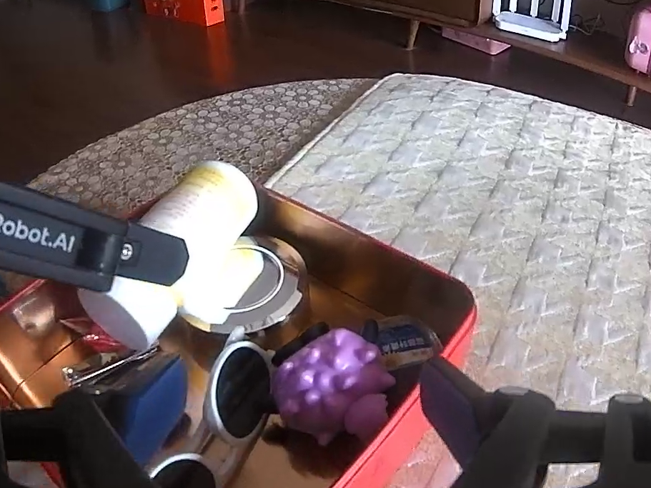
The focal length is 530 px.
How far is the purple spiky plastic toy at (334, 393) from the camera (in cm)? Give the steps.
Real size ≈ 4.9 cm
Edge pixels: (284, 423), (383, 365)
Size in the image = √((383 - 284)² + (423 - 365)²) = 115 px
Distance from the camera = focal length · real size / size in the image = 530 · 4.9 / 115 = 22.6 cm
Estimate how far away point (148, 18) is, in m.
2.328
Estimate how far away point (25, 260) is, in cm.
10.7
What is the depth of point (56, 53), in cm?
216.6
